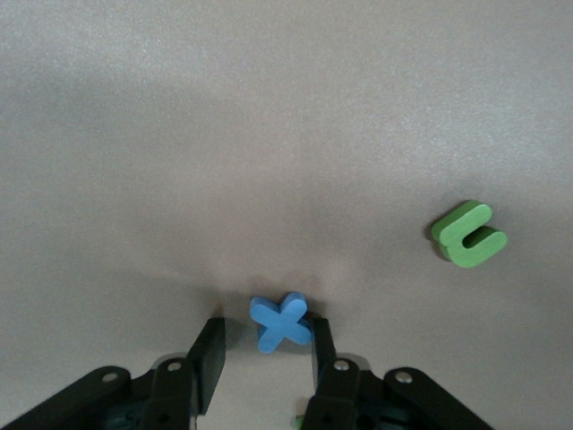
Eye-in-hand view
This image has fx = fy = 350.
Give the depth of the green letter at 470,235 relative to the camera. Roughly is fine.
~15 centimetres.
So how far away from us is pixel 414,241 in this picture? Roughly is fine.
~15 centimetres.
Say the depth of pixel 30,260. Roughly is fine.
~14 centimetres.
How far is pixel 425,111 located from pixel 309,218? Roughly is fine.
~6 centimetres.
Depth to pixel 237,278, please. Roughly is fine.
~15 centimetres.
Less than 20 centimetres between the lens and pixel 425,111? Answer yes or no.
Yes.
